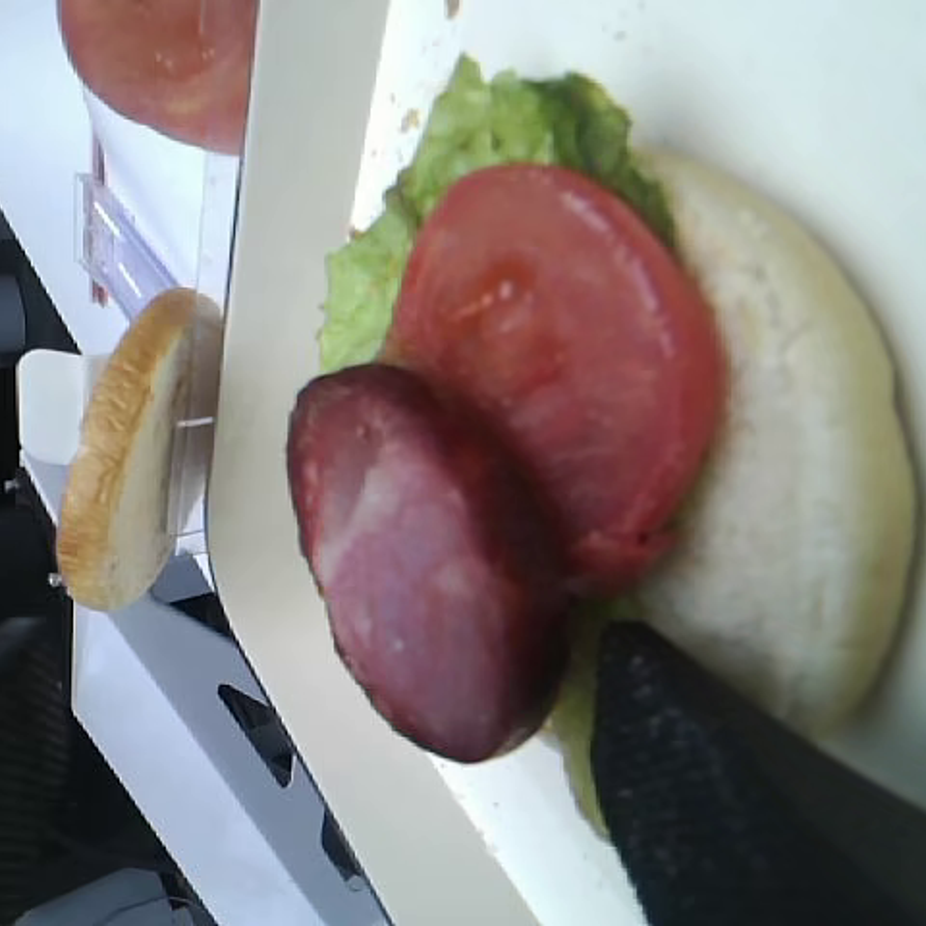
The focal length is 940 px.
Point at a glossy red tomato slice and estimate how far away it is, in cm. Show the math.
Position in the image: (544, 307)
Edges: (442, 200), (683, 493)
Size in the image = √((683 - 442)² + (493 - 200)²) = 379 px
Real size ≈ 4.9 cm
Depth = focal length × real size / size in the image = 940 × 4.9 / 379 = 12.2 cm
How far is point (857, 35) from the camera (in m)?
0.11
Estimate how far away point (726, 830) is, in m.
0.09
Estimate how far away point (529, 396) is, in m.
0.12
